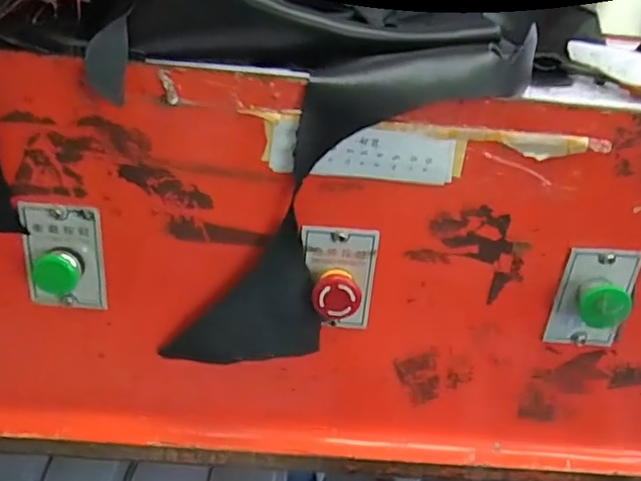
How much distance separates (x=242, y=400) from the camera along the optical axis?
20.69 inches

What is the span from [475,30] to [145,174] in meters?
0.285

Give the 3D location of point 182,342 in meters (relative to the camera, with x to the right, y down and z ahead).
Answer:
(-0.115, 0.085, 0.494)

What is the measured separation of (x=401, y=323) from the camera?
0.495 metres

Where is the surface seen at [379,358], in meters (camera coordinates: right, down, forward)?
(0.051, 0.102, 0.511)

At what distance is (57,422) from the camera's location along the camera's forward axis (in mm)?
526

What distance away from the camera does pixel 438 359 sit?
510 millimetres

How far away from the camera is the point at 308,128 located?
0.409 meters

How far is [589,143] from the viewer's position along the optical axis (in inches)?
16.46

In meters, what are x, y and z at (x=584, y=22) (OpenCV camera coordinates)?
(0.311, -0.257, 0.696)

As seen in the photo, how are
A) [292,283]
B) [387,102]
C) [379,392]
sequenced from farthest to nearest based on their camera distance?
[379,392] > [292,283] > [387,102]

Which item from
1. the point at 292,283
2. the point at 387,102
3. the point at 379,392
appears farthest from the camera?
the point at 379,392

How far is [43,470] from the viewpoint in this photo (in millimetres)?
567

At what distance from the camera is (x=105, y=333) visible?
49.9 cm

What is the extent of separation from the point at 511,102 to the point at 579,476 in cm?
35.7

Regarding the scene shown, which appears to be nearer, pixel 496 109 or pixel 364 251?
pixel 496 109

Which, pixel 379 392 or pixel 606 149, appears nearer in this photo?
pixel 606 149

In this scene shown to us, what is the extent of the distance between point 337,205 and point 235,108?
0.102m

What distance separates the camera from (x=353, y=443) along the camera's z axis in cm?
53.1

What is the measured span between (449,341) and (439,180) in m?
0.148

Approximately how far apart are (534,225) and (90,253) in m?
0.345

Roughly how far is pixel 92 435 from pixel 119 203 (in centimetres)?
22.8

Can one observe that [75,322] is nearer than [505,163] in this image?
No
